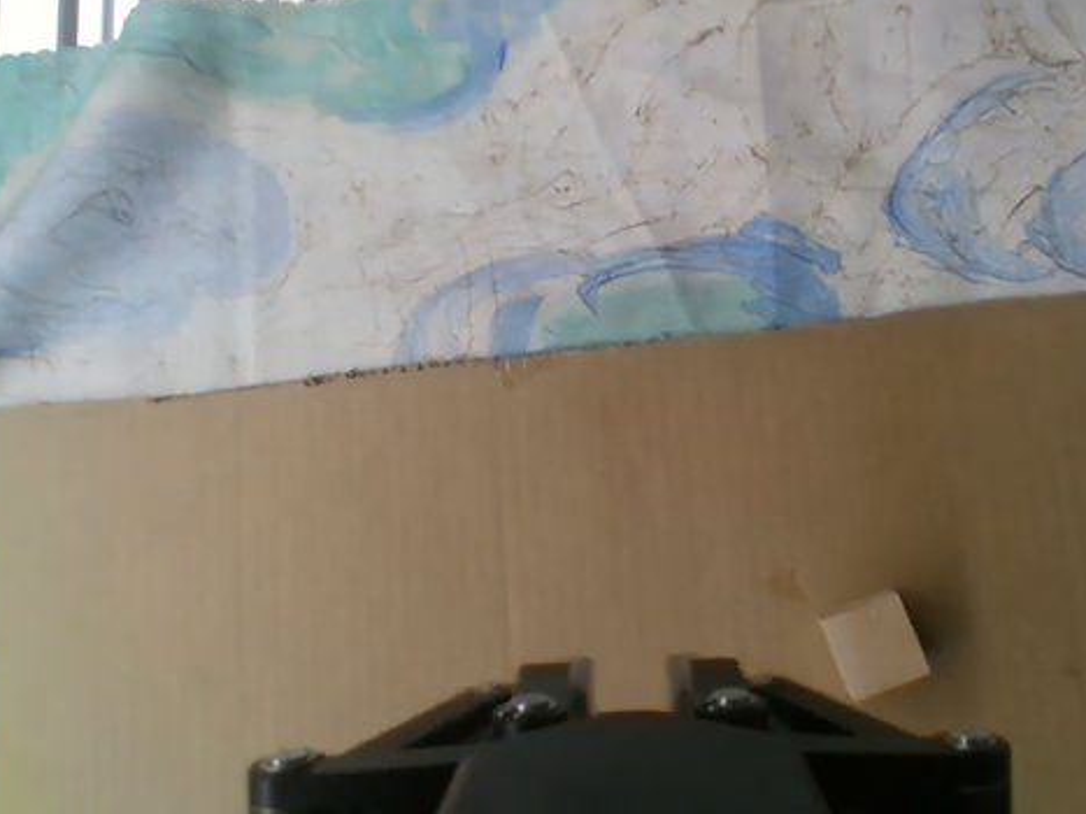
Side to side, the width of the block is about 0.030 m.
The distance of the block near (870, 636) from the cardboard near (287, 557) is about 0.238 m.
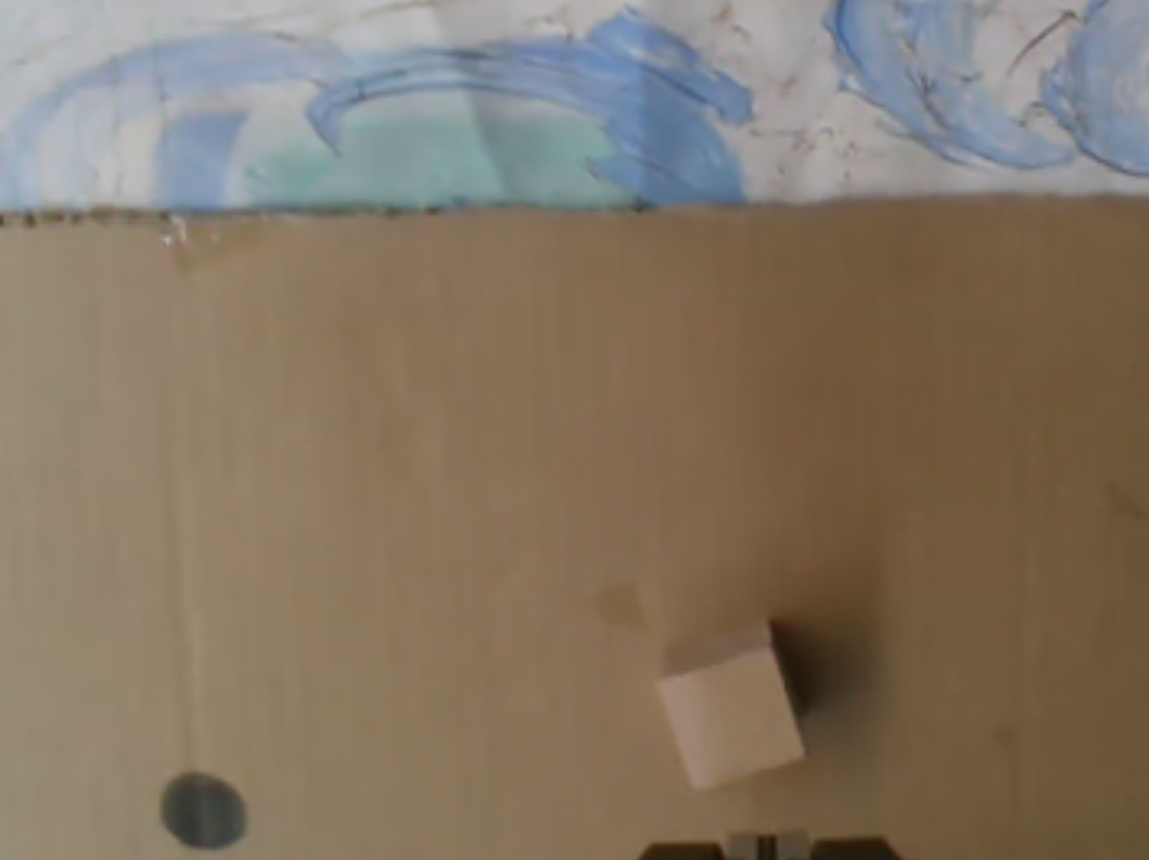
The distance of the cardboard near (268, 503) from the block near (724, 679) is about 0.127 m.
